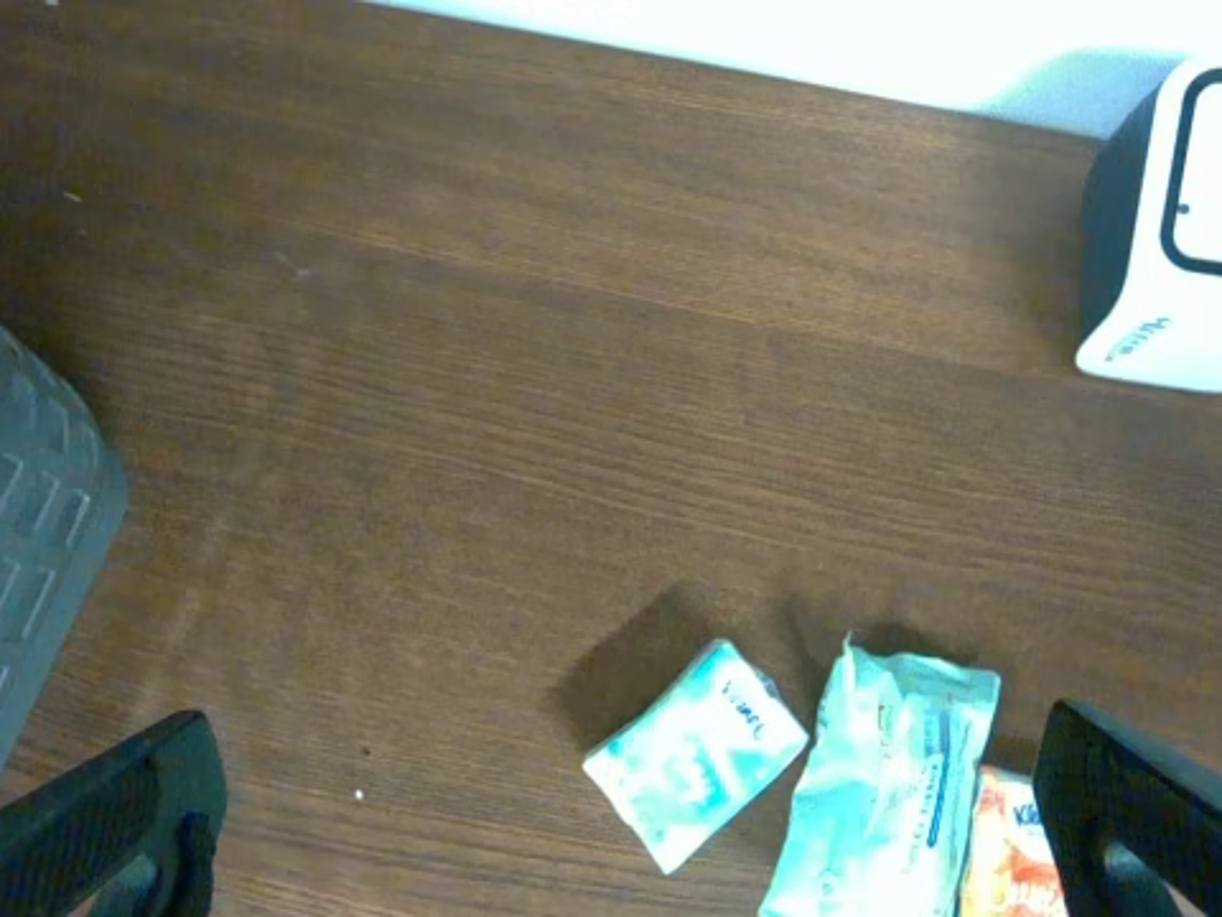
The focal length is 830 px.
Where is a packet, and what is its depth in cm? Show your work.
Location: (693, 760)
Edges: (624, 819), (771, 685)
Span in the image = √((771 - 624)² + (819 - 685)²) = 199 px
Real span ≈ 7.6 cm
Depth = focal length × real span / span in the image = 830 × 7.6 / 199 = 31.7 cm
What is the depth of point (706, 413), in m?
0.391
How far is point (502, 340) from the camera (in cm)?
39.9
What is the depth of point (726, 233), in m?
0.420
